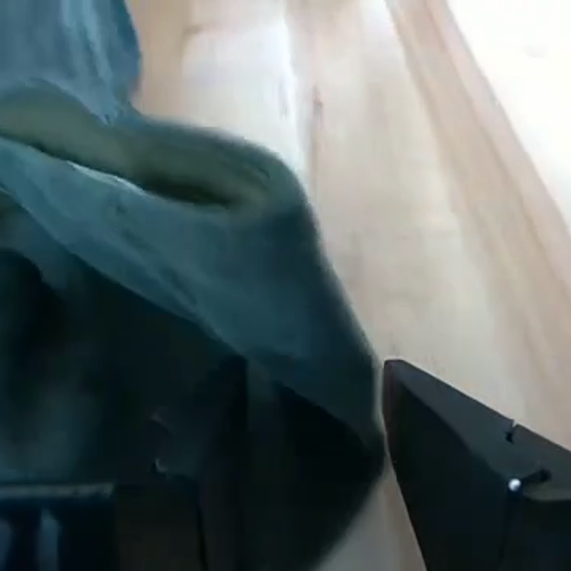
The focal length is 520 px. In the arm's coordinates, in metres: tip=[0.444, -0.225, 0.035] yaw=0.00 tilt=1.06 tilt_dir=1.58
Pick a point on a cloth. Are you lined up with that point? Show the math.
Cloth: at (56, 248)
Where the gripper would land, going straight down: (321, 379)
Gap right in the picture ≈ -0.068 m
Gap up in the picture ≈ 0.039 m
Picture right, in the arm's axes = (cos(yaw), sin(yaw)) = (cos(0.00), sin(0.00)) = (1.000, 0.000)
Picture up, in the arm's axes = (-sin(yaw), cos(yaw)) = (0.000, 1.000)
Move = gap right × picture right + gap up × picture up = -0.068 × (1.000, 0.000) + 0.039 × (0.000, 1.000) = (-0.068, 0.039) m
Goal = tip + move = (0.444, -0.225) + (-0.068, 0.039) = (0.376, -0.186) m
Length of the move = √((-0.068)² + 0.039²) = 0.078 m
Lined up (within 0.02 m)? 0.078 ≥ 0.02, so no
